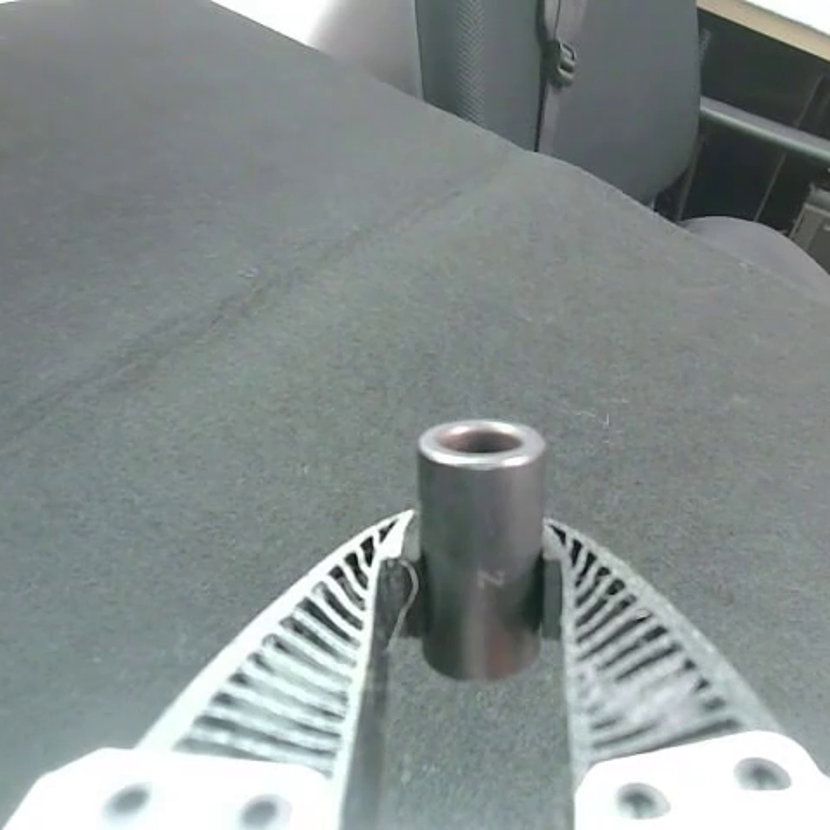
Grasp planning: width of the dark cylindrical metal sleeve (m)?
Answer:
0.02 metres
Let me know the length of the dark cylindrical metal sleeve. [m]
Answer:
0.04 metres
